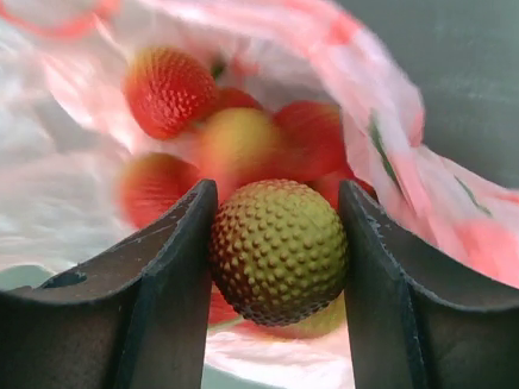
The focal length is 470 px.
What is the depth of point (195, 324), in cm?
10.2
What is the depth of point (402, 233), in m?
0.099
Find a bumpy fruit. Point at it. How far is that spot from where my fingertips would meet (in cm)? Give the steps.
Where the fingertips would meet: pixel (279, 191), depth ≈ 14.9 cm
Bumpy fruit: pixel (276, 236), depth ≈ 11.3 cm
Ahead = object depth − fingertip depth = 11.3 − 14.9 = -3.6 cm
Right of the fingertips ≈ 0.0 cm
Down from the fingertips ≈ 0.6 cm
Straight-line distance = √(ahead² + right² + down²) = √((-3.6)² + 0.0² + 0.6²) = 3.6 cm
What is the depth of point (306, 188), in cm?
12.8
